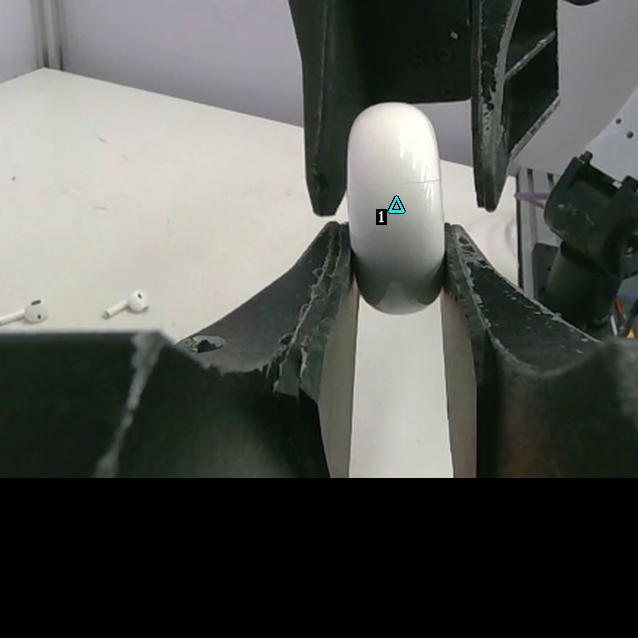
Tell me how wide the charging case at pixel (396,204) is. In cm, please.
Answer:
2.0 cm
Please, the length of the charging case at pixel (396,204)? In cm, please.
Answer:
4.7 cm
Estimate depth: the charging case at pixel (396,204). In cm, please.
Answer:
11.6 cm
